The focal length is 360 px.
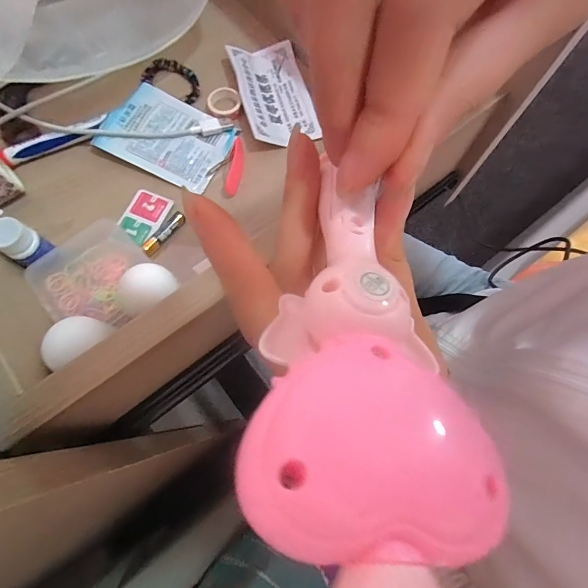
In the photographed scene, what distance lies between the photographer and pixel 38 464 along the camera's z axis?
5.67 inches

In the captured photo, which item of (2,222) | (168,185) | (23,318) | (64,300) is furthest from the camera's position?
(168,185)

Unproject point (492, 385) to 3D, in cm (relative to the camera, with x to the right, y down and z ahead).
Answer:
(11.7, 5.4, 21.1)

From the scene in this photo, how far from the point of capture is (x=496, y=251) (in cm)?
98.2

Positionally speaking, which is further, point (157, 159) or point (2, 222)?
point (157, 159)

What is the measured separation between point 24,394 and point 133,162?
21.3 cm

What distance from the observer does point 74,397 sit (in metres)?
0.168

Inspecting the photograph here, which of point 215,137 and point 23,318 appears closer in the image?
point 23,318

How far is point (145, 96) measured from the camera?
0.324 m

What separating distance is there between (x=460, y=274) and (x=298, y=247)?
413 millimetres

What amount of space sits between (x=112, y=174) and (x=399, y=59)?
0.303 m

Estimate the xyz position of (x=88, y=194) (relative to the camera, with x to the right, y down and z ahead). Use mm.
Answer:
(-178, -86, 309)

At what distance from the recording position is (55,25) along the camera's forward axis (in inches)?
10.71

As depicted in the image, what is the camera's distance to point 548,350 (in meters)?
0.199

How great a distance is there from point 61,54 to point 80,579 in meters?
0.723

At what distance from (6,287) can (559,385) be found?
0.324 m

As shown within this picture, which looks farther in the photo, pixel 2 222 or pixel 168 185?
pixel 168 185

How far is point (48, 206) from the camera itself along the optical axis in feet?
1.003

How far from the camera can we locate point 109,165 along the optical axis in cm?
31.4

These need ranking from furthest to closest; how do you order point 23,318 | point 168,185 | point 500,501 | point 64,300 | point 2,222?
point 168,185, point 64,300, point 2,222, point 23,318, point 500,501

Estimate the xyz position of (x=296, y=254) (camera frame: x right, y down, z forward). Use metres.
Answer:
(0.001, -0.013, 0.119)

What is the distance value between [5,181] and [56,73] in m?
0.092

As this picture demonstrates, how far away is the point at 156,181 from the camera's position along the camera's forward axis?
308 mm
